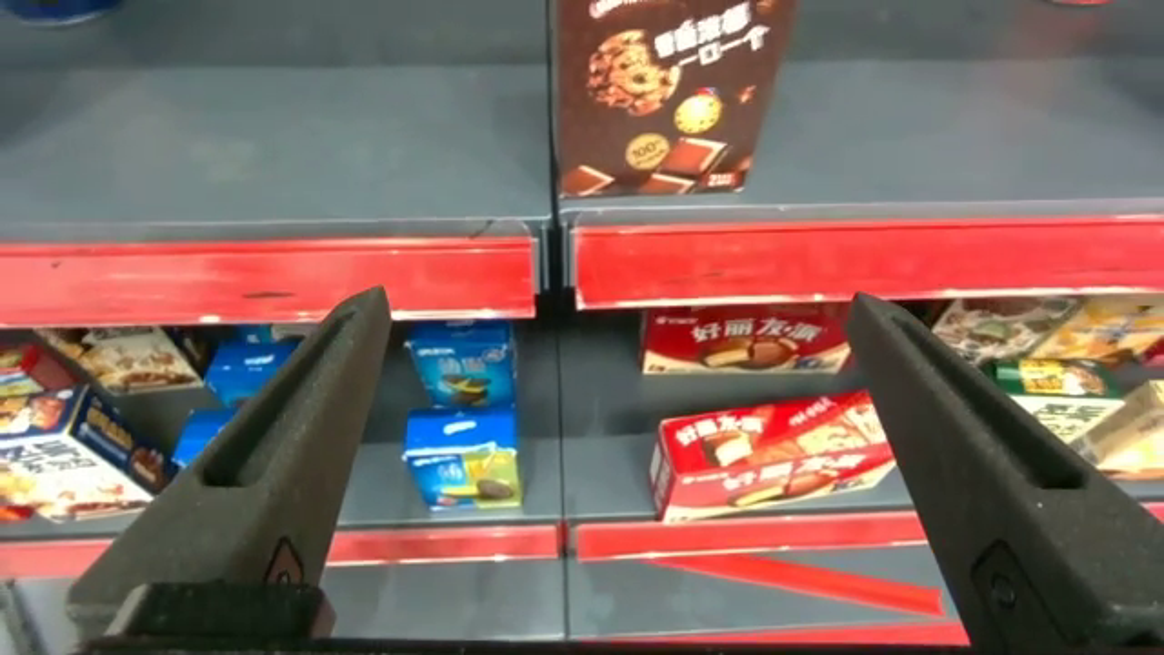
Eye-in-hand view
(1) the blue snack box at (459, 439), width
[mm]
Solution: 94 mm
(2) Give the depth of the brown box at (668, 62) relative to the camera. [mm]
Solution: 226 mm
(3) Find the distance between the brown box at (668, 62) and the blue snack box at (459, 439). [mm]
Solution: 372 mm
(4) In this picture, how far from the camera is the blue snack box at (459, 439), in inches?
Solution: 20.1 in
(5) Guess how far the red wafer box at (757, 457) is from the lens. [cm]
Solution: 51.5 cm
